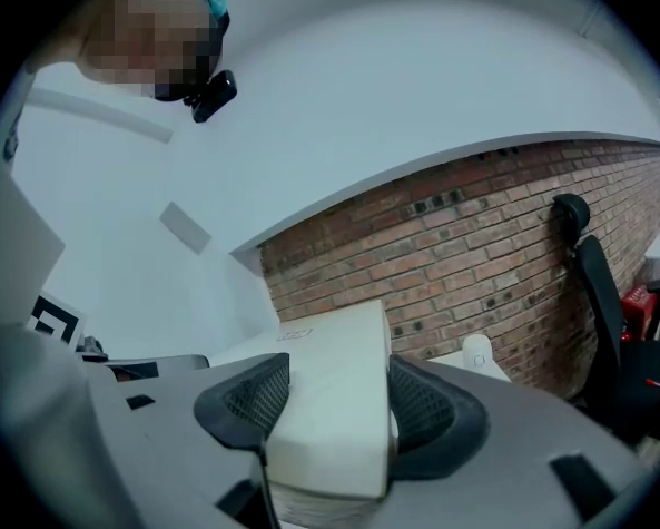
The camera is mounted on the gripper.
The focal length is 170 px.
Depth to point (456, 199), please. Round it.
About 0.53 m
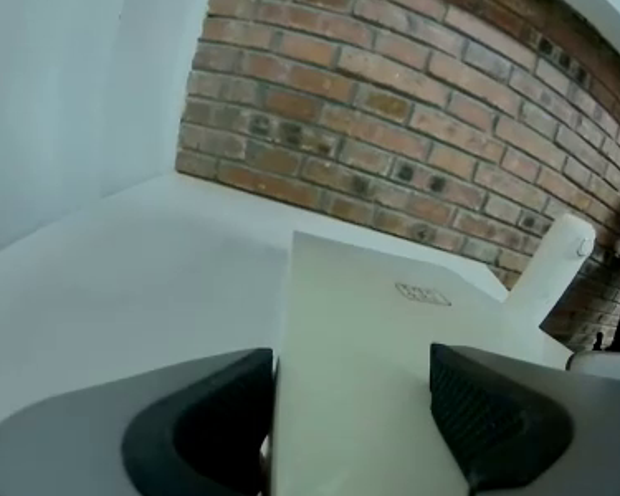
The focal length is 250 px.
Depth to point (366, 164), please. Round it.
About 0.53 m
